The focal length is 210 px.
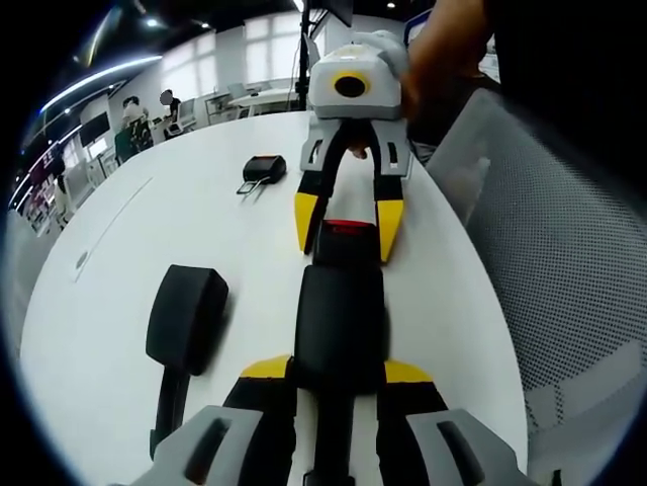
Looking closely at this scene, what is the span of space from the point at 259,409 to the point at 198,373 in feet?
0.27

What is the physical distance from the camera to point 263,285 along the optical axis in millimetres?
159

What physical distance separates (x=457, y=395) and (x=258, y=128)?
0.66 m

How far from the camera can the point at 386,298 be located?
0.15m

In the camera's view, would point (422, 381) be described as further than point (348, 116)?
No

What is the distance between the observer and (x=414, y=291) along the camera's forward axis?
15.9cm

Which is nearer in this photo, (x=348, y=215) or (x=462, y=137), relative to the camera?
(x=348, y=215)

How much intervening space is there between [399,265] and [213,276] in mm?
145

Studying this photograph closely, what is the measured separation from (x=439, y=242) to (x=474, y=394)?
144 millimetres

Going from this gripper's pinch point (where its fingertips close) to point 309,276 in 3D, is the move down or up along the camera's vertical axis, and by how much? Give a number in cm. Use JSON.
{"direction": "up", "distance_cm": 4.9}

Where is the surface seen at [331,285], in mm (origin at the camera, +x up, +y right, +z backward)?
(-14, -2, -120)

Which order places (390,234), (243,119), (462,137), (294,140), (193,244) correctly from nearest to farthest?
(390,234), (193,244), (462,137), (294,140), (243,119)

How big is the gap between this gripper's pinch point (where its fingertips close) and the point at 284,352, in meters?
0.04

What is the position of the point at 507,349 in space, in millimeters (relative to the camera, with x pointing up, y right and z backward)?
(-72, 140, -121)

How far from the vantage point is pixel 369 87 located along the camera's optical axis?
0.13 meters

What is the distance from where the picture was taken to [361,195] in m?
0.24

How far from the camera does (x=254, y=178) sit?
25.7 cm

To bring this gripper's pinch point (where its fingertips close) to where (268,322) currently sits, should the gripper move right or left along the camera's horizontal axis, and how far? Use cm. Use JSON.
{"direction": "left", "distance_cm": 5.0}

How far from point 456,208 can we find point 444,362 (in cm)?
22.6

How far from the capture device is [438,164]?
306 millimetres

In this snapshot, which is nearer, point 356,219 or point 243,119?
point 356,219

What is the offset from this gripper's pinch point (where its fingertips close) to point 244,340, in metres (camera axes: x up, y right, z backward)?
(0.004, -0.065, -0.013)

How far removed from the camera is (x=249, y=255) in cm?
17.8

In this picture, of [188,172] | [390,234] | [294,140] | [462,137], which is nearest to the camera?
[390,234]

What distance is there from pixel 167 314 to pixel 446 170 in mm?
384

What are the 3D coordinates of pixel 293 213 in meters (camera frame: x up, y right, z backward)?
(0.049, -0.044, -0.218)

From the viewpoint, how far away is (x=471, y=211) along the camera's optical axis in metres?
0.23
